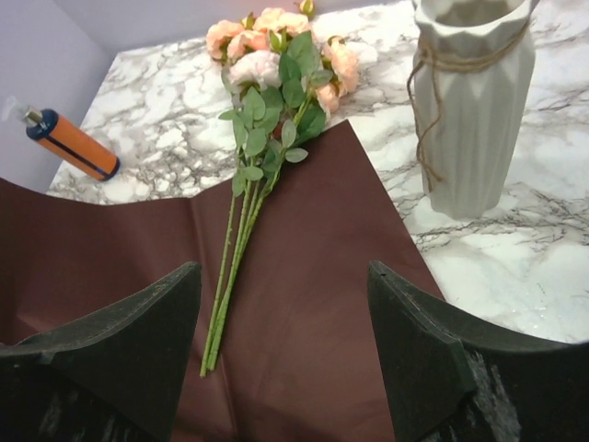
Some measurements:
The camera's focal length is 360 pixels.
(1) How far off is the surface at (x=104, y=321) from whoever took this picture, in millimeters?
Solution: Estimated at 87mm.
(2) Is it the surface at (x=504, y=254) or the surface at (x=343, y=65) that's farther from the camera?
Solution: The surface at (x=343, y=65) is the more distant one.
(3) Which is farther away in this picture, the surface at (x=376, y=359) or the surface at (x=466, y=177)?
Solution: The surface at (x=376, y=359) is the more distant one.
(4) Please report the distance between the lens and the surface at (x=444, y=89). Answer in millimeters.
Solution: I'd estimate 240mm.
